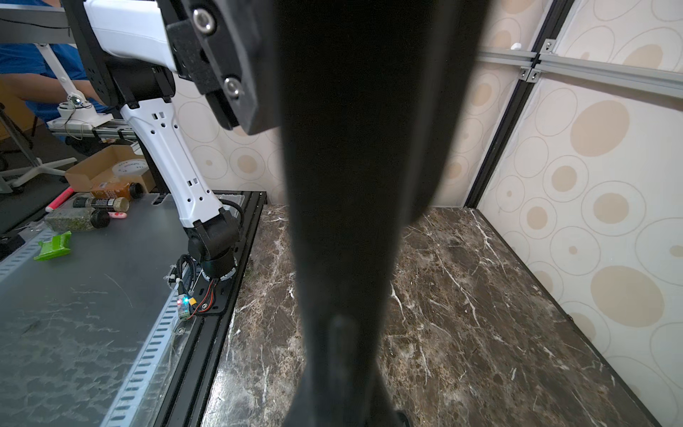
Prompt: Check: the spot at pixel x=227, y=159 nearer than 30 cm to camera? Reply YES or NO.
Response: NO

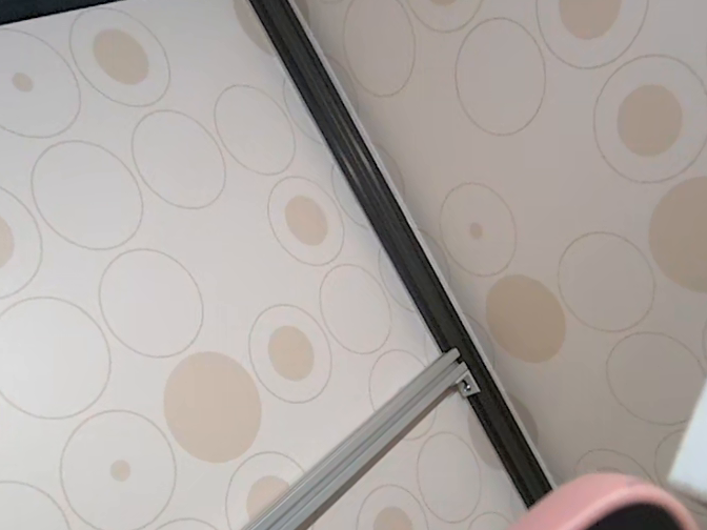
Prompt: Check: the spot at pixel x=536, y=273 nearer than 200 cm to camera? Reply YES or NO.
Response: YES

